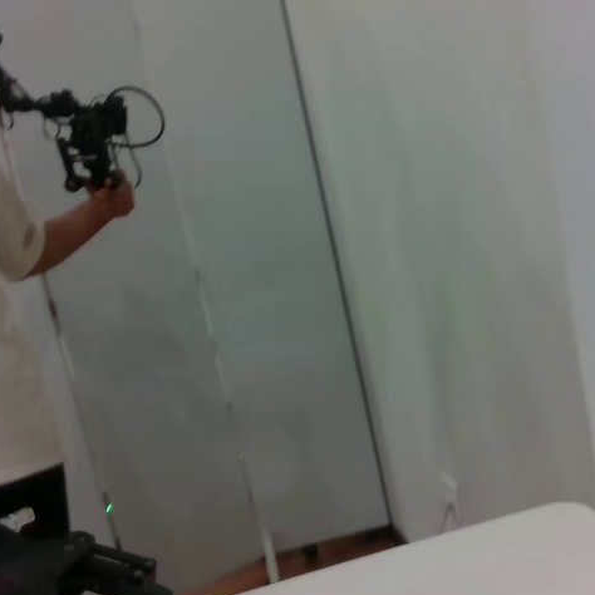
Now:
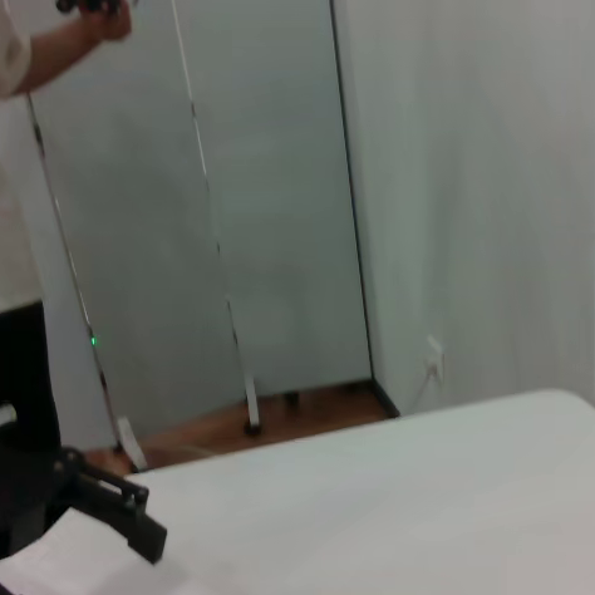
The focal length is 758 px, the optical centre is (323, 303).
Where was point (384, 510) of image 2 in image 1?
out of view
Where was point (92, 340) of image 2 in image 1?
[107, 508]
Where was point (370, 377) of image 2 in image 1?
[388, 522]
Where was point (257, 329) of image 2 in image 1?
[271, 482]
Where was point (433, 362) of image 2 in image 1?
[450, 499]
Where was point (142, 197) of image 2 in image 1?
[153, 360]
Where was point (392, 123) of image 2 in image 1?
[384, 271]
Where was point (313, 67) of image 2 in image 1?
[307, 228]
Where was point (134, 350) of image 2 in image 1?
[149, 514]
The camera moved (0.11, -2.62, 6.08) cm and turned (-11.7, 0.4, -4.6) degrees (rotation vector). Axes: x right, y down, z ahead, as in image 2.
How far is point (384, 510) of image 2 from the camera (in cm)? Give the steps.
Same point in image 1: out of view, so can't triangulate
Depth by eye ≈ 59.4 cm
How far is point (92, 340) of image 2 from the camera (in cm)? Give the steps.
Same point in image 1: (107, 508)
Lens distortion: small
Corrected for the turn = (107, 508) rotated by (11.7, -0.4, 4.6) degrees = (99, 331)
Parallax in y = 331 − 340 = -9 px, too small to triangulate
Depth by eye ≈ 200.6 cm
